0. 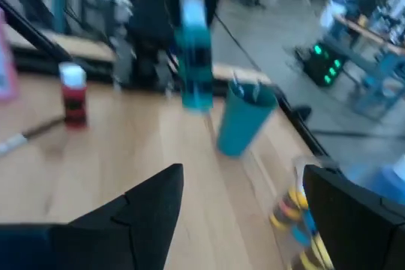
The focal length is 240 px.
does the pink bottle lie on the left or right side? Left
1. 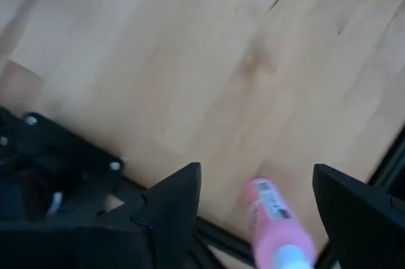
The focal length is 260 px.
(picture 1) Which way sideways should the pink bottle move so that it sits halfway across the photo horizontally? Left
